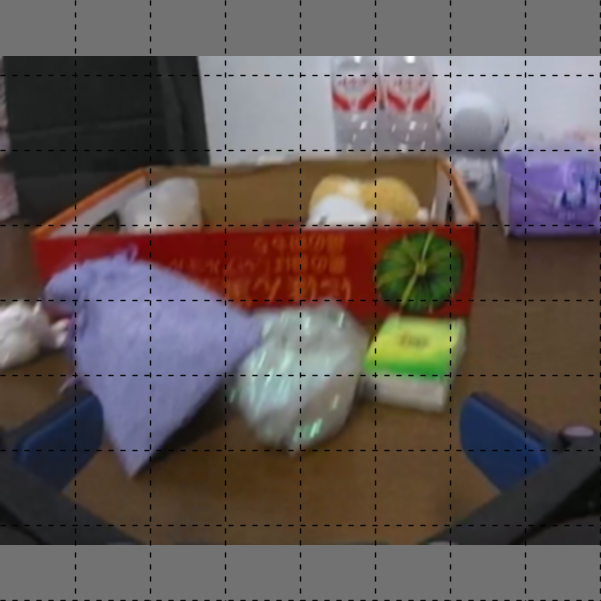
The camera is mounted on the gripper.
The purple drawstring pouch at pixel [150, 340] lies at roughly 10.2 in from the camera.
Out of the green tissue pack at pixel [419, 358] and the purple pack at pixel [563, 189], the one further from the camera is the purple pack.
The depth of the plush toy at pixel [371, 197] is 19.6 in.
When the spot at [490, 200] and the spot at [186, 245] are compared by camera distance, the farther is the spot at [490, 200].
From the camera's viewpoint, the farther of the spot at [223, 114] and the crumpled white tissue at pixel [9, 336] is the spot at [223, 114].
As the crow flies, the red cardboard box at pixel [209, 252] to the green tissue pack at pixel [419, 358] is 6.2 in.
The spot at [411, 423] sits 10.9 in from the camera.
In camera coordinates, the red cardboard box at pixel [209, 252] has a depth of 14.4 in.
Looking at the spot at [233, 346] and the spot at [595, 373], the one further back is the spot at [595, 373].
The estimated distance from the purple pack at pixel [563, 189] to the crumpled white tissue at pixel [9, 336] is 19.6 in.
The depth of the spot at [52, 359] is 14.1 in.
